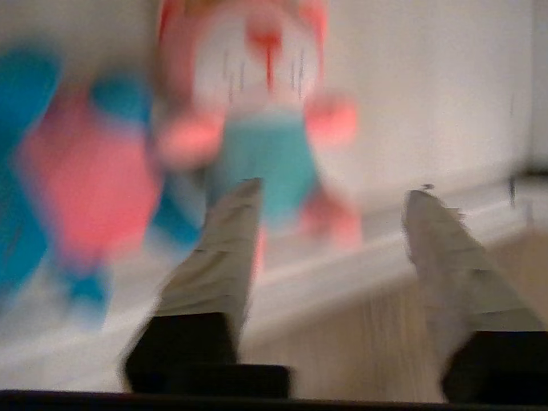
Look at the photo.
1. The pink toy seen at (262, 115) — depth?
Around 282 mm.
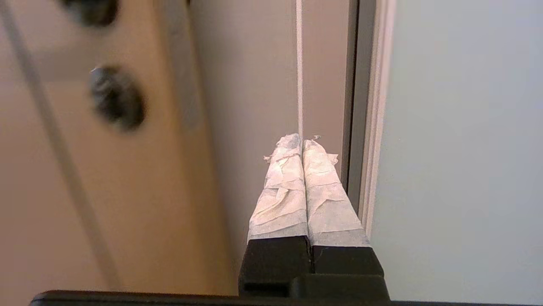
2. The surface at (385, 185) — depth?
Around 435 mm.
